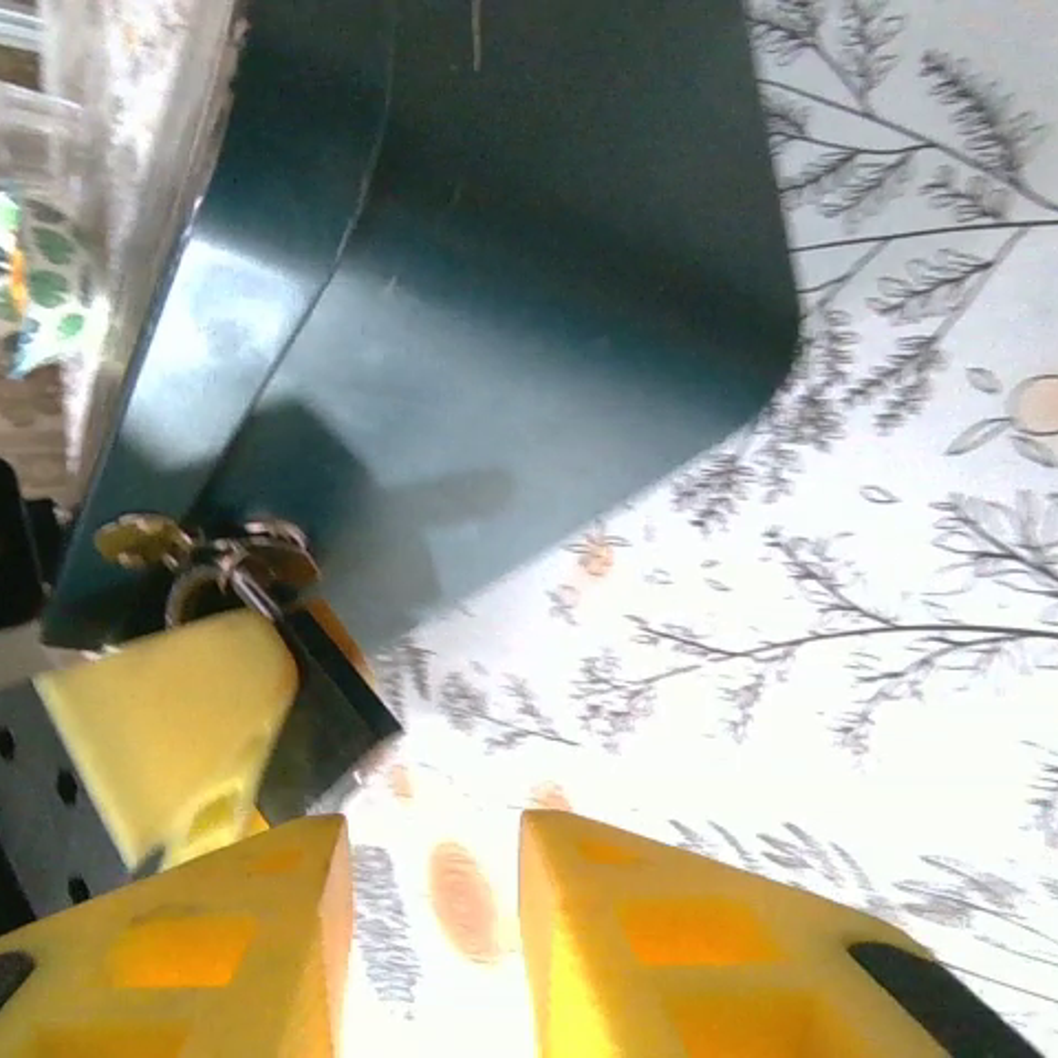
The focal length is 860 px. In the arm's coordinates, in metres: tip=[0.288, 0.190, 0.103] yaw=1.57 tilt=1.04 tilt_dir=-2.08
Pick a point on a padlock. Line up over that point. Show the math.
Padlock: pixel (336, 691)
Going straight down, the gripper lands at: (892, 726)
Offset right in the image ≈ -0.040 m
Offset up in the image ≈ 0.010 m
Image right, in the arm's axes = (cos(yaw), sin(yaw)) = (cos(1.57), sin(1.57)) = (0.001, 1.000)
Image up, in the arm's axes = (-sin(yaw), cos(yaw)) = (-1.000, 0.001)
Move = offset right × image right + offset up × image up = -0.040 × (0.001, 1.000) + 0.010 × (-1.000, 0.001) = (-0.010, -0.040) m
Goal = tip + move = (0.288, 0.190) + (-0.010, -0.040) = (0.278, 0.150) m
Distance to move = √((-0.010)² + (-0.040)²) = 0.041 m
Lined up before the move (within 0.02 m)? 0.041 ≥ 0.02, so no
